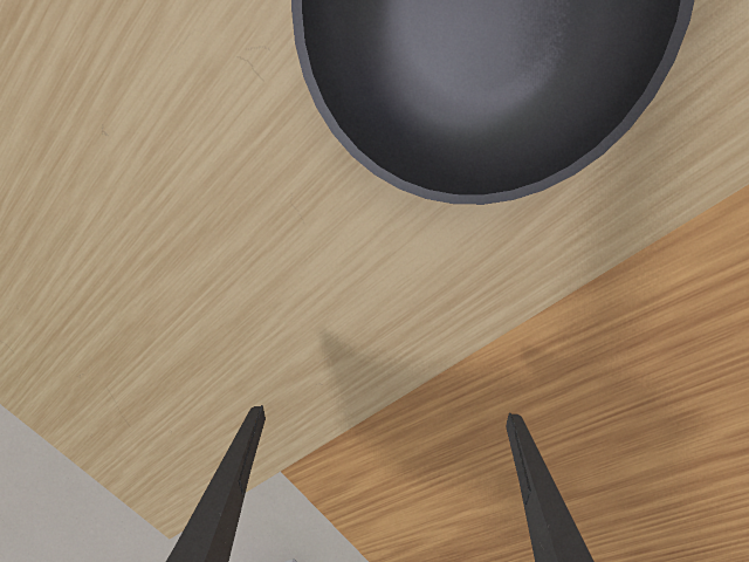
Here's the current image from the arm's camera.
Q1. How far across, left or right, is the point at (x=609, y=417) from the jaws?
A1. right 9.3 cm

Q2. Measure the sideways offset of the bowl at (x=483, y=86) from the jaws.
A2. right 2.9 cm

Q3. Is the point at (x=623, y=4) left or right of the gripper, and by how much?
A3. right 6.1 cm

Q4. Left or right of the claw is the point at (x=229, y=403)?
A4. left

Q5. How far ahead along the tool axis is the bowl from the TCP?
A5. 5.8 cm

